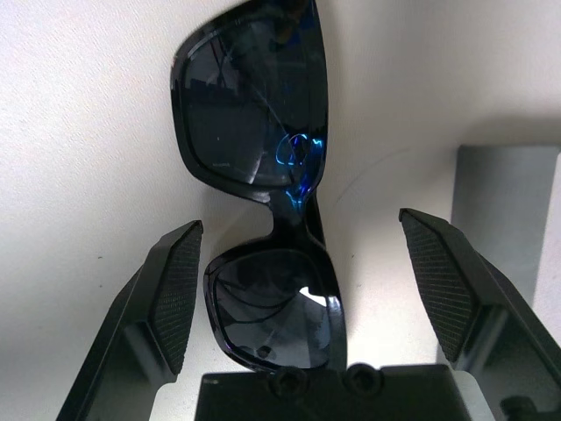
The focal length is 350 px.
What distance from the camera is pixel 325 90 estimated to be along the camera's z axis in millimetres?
116

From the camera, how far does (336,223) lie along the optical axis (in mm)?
139

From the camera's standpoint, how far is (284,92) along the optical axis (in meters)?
0.116

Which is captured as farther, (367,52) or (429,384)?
(367,52)

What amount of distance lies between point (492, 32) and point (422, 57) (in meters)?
0.029

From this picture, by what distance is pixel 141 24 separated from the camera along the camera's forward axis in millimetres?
112

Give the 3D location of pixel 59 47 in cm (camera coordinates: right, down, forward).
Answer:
(-7.0, -5.2, 11.0)

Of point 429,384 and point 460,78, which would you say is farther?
point 460,78

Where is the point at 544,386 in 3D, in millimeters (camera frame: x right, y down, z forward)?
(50, 33, 64)

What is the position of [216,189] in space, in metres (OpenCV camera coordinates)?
(-0.022, -0.007, 0.124)

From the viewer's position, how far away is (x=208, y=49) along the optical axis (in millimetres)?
113

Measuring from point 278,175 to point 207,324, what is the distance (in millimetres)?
69

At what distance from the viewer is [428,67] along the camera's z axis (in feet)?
0.423

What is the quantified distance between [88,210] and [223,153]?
5.3 cm

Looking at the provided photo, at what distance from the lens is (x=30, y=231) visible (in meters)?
0.122

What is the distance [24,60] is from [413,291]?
0.171 metres

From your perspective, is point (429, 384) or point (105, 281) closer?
point (429, 384)

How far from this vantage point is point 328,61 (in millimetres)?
123

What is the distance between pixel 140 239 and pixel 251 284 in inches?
1.76

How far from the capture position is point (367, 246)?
144 mm

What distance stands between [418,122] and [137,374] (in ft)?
0.413
